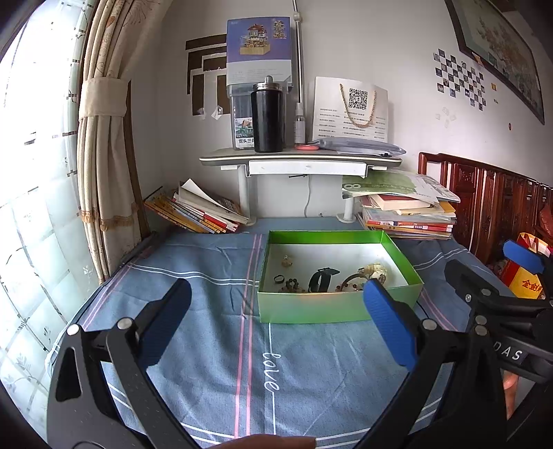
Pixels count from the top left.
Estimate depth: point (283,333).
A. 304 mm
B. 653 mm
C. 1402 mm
A
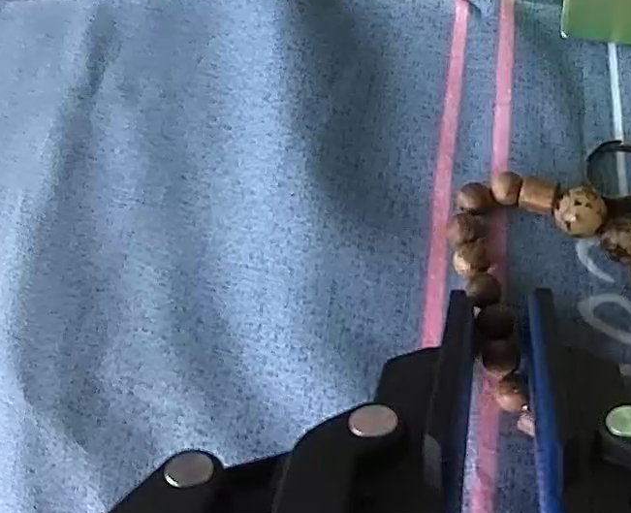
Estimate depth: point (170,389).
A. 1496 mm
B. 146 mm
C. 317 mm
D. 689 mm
B
